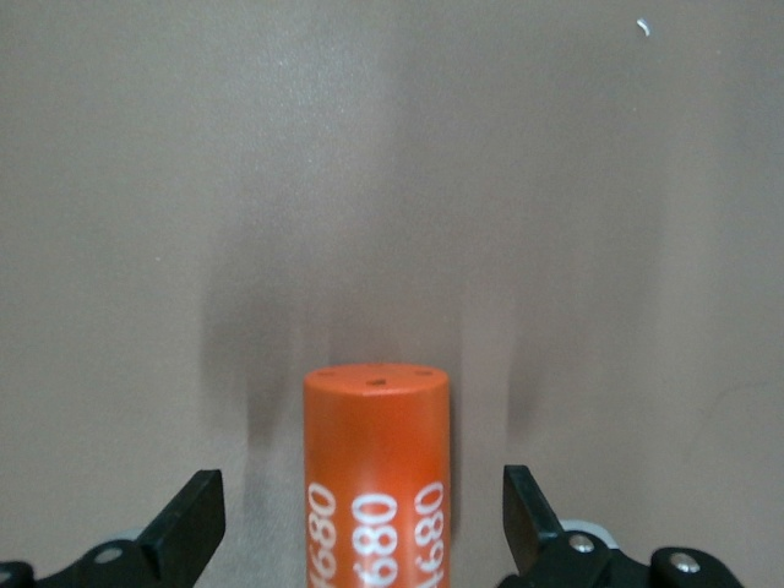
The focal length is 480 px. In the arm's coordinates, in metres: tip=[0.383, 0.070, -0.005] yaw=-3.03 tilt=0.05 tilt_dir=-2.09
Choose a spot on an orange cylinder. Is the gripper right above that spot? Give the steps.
Orange cylinder: at (377, 478)
Going straight down, the gripper lands at: (366, 478)
Error right in the image ≈ 0.005 m
Error up in the image ≈ 0.015 m
Image right, in the arm's axes = (cos(yaw), sin(yaw)) = (cos(-3.03), sin(-3.03)) = (-0.994, -0.111)
Image up, in the arm's axes = (-sin(yaw), cos(yaw)) = (0.111, -0.994)
Move = error right × image right + error up × image up = 0.005 × (-0.994, -0.111) + 0.015 × (0.111, -0.994) = (-0.003, -0.015) m
Target = tip + move = (0.383, 0.070) + (-0.003, -0.015) = (0.380, 0.055) m
Distance to move = √((-0.003)² + (-0.015)²) = 0.015 m
Lined up (within 0.02 m)? 0.015 < 0.02, so yes
